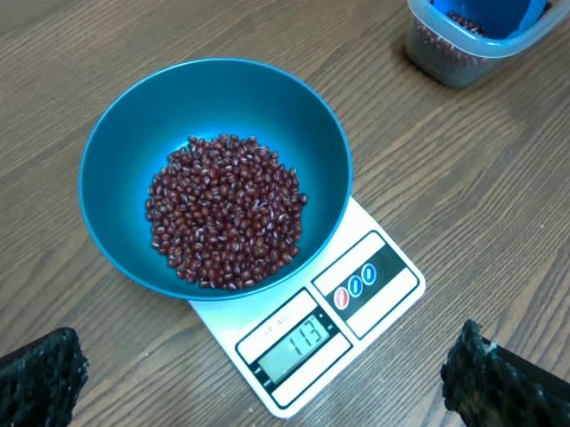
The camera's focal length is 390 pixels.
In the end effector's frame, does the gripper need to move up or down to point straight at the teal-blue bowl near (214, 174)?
down
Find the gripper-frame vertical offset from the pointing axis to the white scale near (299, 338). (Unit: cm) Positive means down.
13.0
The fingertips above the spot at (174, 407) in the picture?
yes
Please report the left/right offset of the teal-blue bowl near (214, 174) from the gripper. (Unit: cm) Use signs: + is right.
-4.3
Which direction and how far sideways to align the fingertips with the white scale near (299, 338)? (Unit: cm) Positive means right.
2.0
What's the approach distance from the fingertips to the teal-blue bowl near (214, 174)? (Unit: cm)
20.2
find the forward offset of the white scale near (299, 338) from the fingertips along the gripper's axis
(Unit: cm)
13.9
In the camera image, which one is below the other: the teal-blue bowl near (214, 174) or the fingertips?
the fingertips
